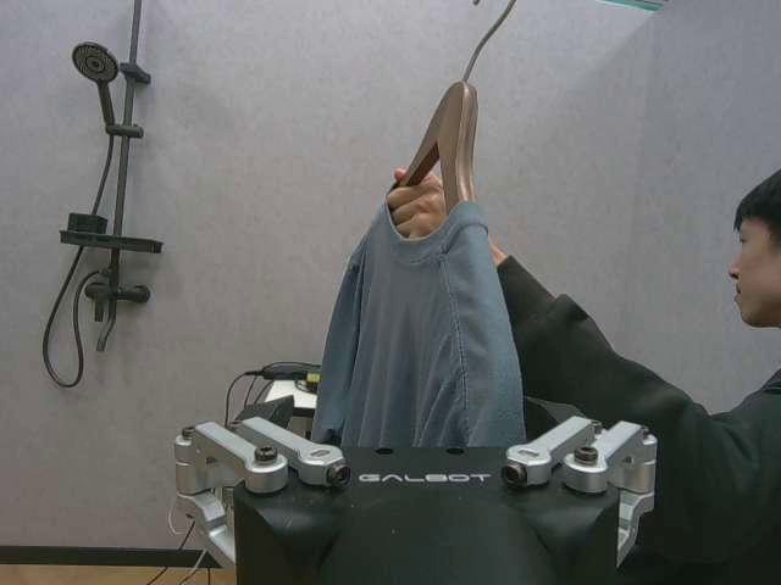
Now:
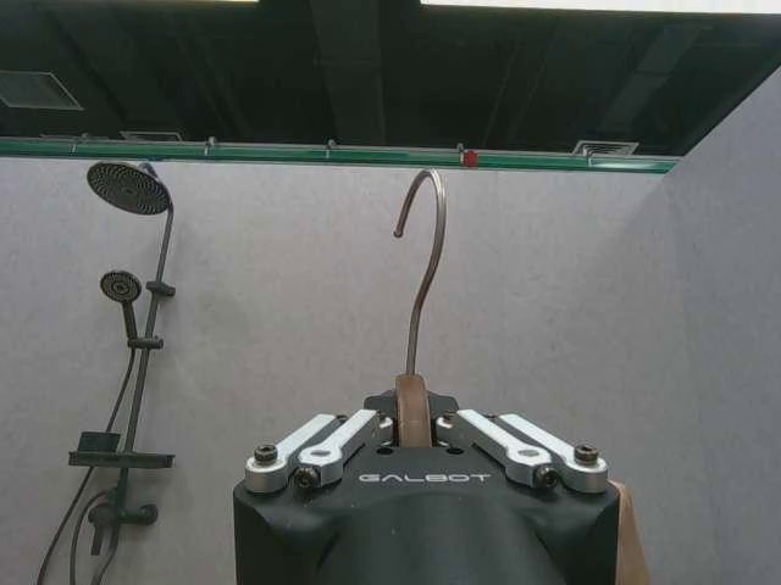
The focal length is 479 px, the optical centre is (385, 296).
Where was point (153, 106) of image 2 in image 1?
out of view
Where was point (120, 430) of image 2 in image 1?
[106, 215]
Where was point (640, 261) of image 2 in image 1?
[612, 99]
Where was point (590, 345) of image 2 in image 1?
[552, 174]
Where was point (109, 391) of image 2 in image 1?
[89, 178]
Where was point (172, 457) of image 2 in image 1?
[161, 244]
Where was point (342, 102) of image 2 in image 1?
out of view
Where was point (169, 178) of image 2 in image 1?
out of view
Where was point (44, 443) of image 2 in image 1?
[27, 223]
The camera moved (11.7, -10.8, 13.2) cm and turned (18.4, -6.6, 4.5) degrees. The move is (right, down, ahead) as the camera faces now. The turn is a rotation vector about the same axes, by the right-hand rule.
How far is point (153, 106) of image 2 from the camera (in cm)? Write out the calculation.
In image 1: out of view, so can't triangulate
Depth by eye ~ 404.8 cm
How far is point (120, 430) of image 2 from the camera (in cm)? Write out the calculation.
In image 1: (106, 215)
Lens distortion: small
Without the rotation = (106, 215) rotated by (-18.4, 6.6, -4.5) degrees = (175, 389)
Shift in x = 175 - 120 = 55 px
Pixels from centre = 175 - 385 = -210 px
Depth = (focal length * move right - pixels from centre * move ahead) / shift = (479 * 11.7 - (-210) * 13.2) / 55 = (5604.3 - (-2772)) / 55 = 8376.3 / 55 = 152.3 cm
